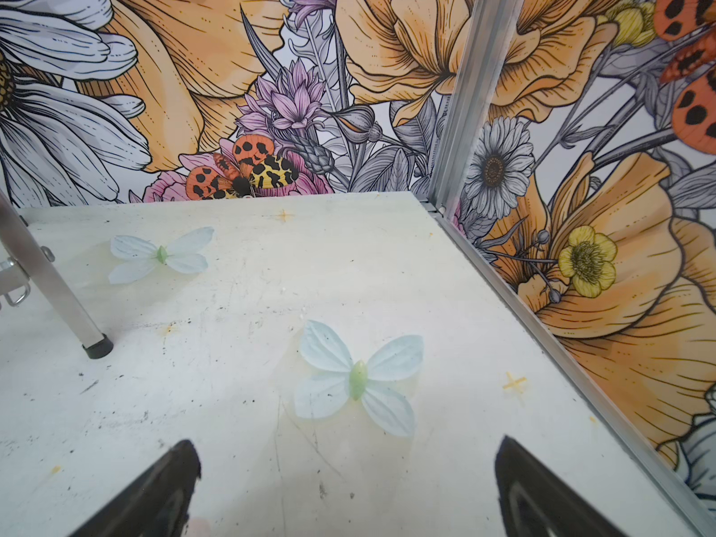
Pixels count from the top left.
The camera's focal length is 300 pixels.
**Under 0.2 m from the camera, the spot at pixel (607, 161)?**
No.

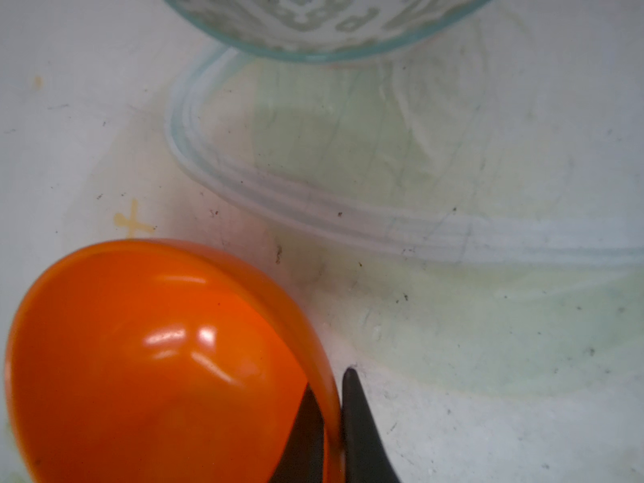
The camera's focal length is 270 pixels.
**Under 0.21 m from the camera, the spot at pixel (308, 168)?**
Yes.

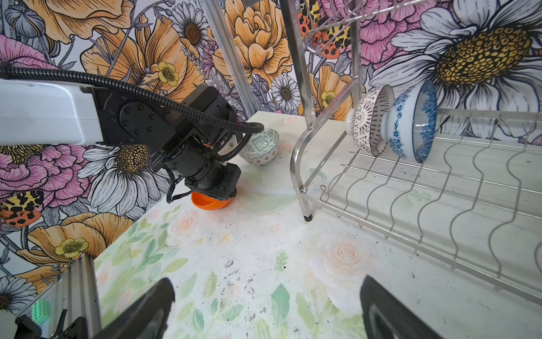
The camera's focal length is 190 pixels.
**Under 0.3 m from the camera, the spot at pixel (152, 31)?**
No.

